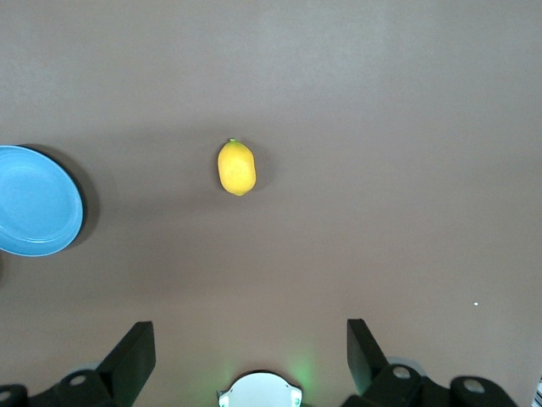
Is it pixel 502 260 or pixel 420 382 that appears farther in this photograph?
pixel 502 260

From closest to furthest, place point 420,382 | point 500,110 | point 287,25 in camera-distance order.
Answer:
1. point 420,382
2. point 287,25
3. point 500,110

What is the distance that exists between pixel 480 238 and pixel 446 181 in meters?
0.148

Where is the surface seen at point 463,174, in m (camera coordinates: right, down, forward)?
(0.349, -0.056, 0.595)

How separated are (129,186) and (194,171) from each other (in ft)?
0.387

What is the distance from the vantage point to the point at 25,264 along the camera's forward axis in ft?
2.004

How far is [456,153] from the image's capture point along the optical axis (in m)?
0.581

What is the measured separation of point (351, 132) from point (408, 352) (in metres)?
0.512

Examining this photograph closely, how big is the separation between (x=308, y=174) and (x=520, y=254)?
0.473m

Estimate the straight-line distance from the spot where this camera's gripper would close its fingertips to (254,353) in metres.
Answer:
0.603

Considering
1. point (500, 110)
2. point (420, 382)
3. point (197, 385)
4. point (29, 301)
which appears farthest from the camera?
point (197, 385)

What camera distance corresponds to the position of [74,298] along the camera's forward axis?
0.641 m

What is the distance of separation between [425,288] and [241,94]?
0.528 metres

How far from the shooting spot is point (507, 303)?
699mm

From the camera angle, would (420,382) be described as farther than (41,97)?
No

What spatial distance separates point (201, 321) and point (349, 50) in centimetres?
57.7

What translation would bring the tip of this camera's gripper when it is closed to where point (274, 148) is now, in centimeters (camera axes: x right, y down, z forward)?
(1.4, -15.6, 40.0)

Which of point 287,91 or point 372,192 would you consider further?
point 372,192

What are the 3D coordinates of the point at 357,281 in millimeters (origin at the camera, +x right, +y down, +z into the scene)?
(171, 153, 659)

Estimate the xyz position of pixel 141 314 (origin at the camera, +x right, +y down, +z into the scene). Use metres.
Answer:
(-0.265, 0.221, 0.660)

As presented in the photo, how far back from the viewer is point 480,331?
72.0 cm

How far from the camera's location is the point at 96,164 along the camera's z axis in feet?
1.827

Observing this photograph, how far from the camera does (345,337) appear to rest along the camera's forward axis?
70.4cm

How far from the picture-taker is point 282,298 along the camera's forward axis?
2.177ft

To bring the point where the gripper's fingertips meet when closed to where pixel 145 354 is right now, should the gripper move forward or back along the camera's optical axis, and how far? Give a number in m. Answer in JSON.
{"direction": "back", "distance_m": 0.024}

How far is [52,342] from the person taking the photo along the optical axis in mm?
672

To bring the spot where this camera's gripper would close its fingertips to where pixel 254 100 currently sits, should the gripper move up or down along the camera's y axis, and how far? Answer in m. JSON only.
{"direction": "up", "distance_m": 0.230}
